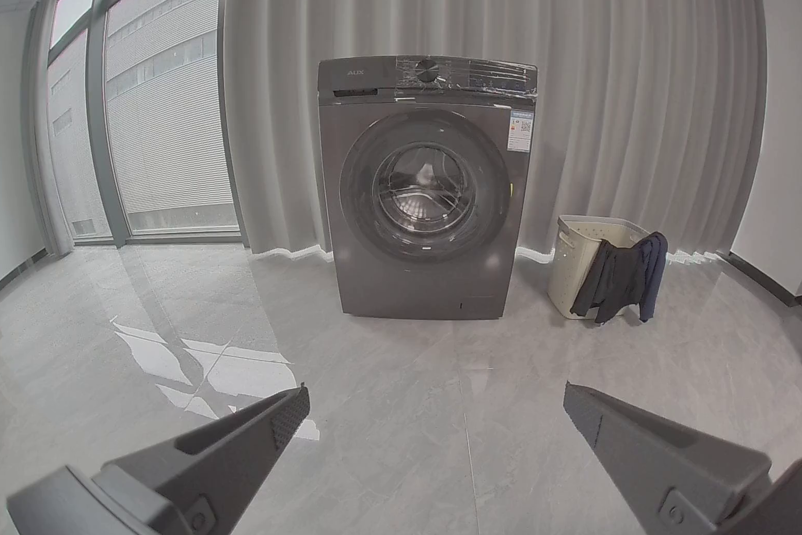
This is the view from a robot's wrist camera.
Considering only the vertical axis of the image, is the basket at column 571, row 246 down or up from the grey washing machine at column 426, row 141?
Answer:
Down
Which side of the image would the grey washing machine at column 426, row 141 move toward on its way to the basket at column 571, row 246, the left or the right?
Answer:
Right
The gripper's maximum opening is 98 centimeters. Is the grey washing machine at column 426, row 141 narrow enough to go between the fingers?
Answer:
Yes
